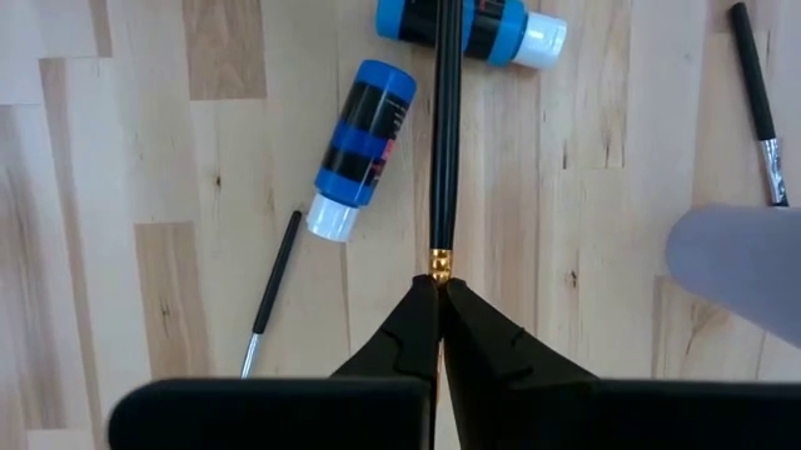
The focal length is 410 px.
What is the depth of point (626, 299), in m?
0.26
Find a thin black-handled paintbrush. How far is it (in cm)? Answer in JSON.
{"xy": [771, 166], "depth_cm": 24.9}
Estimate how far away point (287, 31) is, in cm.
23.9
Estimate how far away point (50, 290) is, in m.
0.26
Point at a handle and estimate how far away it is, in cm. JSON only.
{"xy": [755, 101], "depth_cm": 24.2}
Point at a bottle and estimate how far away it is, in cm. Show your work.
Location: (384, 86)
Edge pixels: (324, 236), (392, 66)
Apparent span = √((392 − 324)² + (236 − 66)²) = 183 px
Actual span ≈ 9.9 cm
Depth = focal length × actual span / apparent span = 410 × 9.9 / 183 = 22.2 cm
